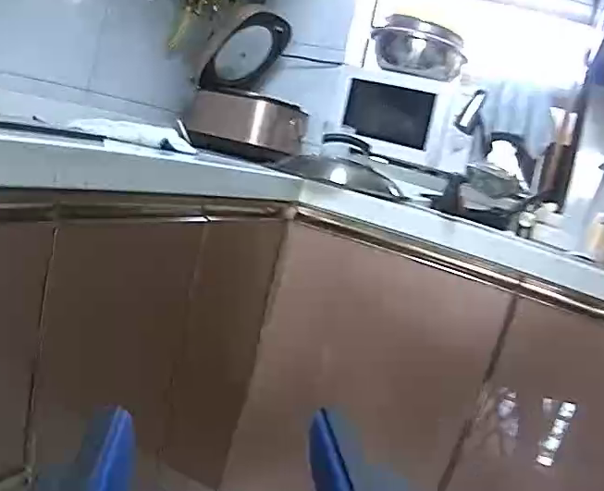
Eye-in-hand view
Query: When you look at this picture and think about how far things are from the camera, which would you say is nearer, pixel column 341, row 387 or pixel column 136, row 293?
Result: Pixel column 136, row 293
Query: From the camera, how far is pixel column 176, row 423?
Result: Roughly 92.1 cm
Query: Which object lies further away from the lens, pixel column 381, row 94 or pixel column 368, row 310?
Result: Pixel column 381, row 94
Query: distance camera pixel column 50, row 441
Result: Roughly 61.9 cm
Query: depth from camera for pixel column 576, row 91
Result: Roughly 135.8 cm
Query: Please compute the straight-line distance between pixel column 136, row 293 and pixel column 368, row 310.
Result: Roughly 48.6 cm
